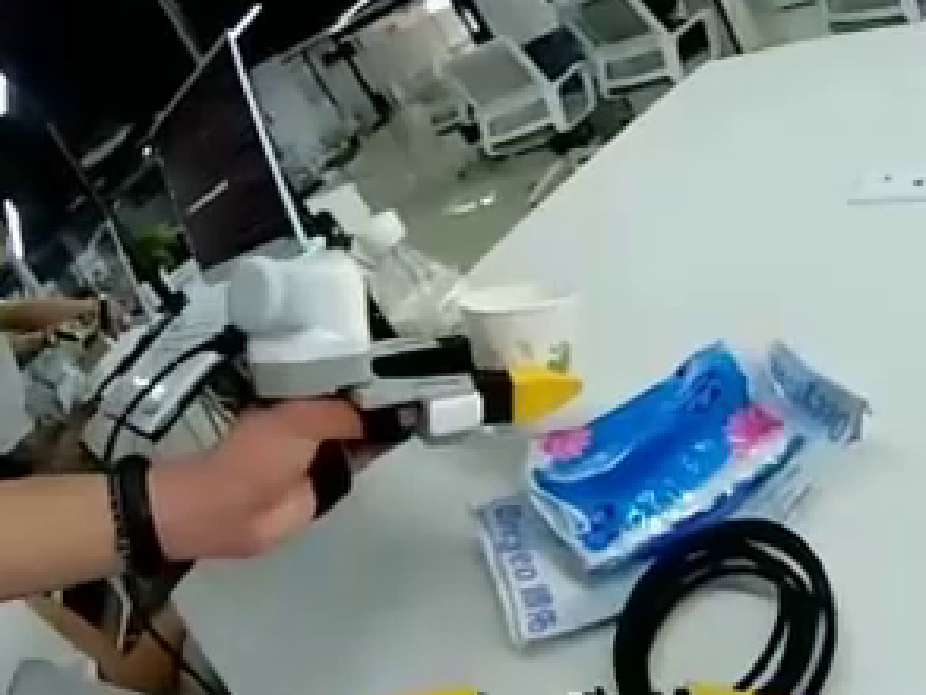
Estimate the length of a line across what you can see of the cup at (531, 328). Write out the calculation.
True size ≈ 6.5 cm
Edge pixels: (463, 328), (576, 328)
Size in the image = 576 - 463 = 113 px
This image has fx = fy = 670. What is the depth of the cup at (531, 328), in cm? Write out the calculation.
Distance from the camera = focal length * true size / size in the image = 670 * 6.5 / 113 = 38.5 cm
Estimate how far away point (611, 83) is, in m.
2.90
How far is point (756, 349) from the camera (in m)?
0.42
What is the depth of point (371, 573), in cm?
42.7
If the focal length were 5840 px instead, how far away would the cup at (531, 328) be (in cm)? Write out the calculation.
Distance from the camera = focal length * true size / size in the image = 5840 * 6.5 / 113 = 335.9 cm
